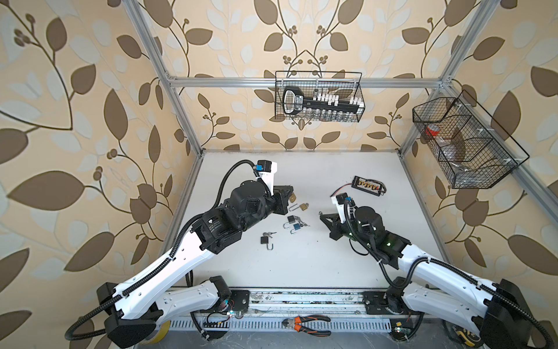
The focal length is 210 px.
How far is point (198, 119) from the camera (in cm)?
111.9
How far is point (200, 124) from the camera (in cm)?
113.4
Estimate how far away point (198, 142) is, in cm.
122.4
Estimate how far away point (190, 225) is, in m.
0.457
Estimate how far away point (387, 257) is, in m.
0.569
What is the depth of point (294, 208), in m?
1.000
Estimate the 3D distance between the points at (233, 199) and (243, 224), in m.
0.071
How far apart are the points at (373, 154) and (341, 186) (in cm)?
32.8
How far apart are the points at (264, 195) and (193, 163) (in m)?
0.937
